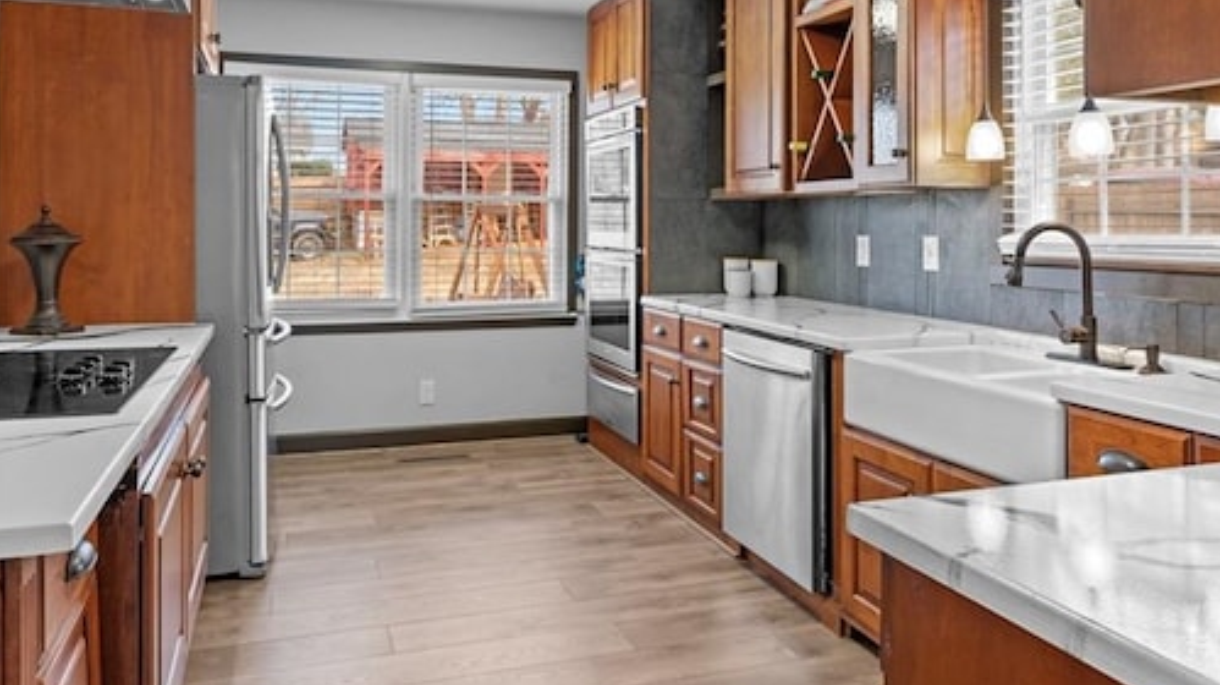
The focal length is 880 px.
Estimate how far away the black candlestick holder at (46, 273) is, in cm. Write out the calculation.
Edges: (44, 204), (45, 335)
True size ≈ 39.8 cm
Size in the image = √((45 - 44)² + (335 - 204)²) = 131 px
Distance from the camera = focal length · true size / size in the image = 880 · 39.8 / 131 = 267.4 cm
